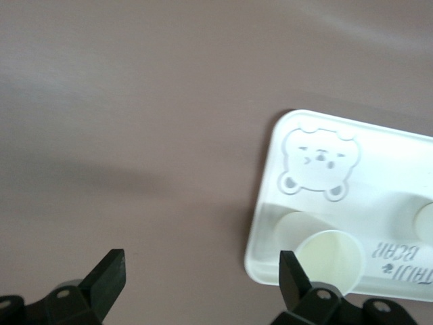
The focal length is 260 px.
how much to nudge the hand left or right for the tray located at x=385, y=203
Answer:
right 23.2 cm
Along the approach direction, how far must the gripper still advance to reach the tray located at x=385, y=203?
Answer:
roughly 18.1 cm
